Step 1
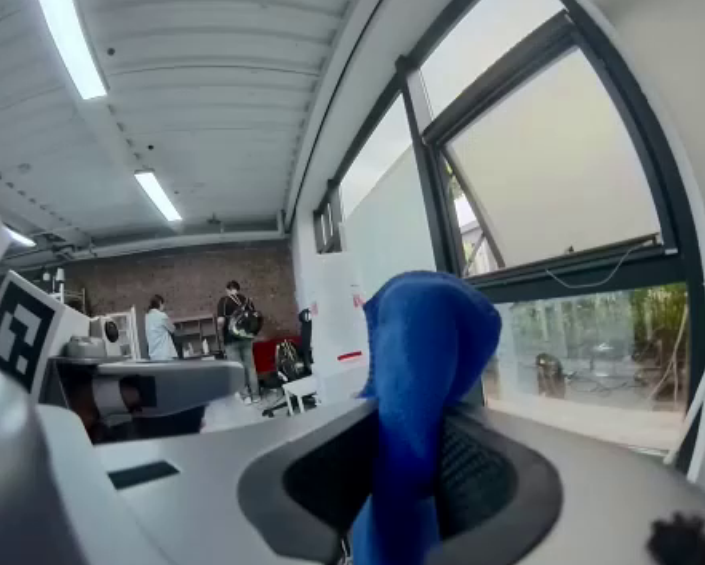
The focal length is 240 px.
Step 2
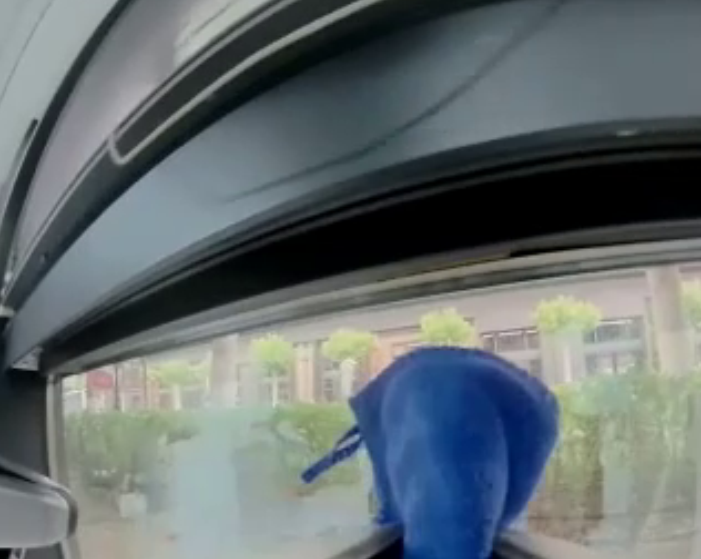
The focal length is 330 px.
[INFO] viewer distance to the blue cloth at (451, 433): 81 millimetres
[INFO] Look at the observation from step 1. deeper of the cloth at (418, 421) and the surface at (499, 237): the surface at (499, 237)
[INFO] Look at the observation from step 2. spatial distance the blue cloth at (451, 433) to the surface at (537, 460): 28 millimetres
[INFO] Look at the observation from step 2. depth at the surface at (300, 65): 137 millimetres
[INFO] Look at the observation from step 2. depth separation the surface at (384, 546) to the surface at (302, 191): 43 millimetres
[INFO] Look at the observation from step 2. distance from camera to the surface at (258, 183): 128 millimetres
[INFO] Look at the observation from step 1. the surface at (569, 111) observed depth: 549 millimetres
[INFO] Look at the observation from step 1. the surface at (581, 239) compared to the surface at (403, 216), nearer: the surface at (581, 239)
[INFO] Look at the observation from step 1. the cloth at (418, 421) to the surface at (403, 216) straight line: 1551 millimetres
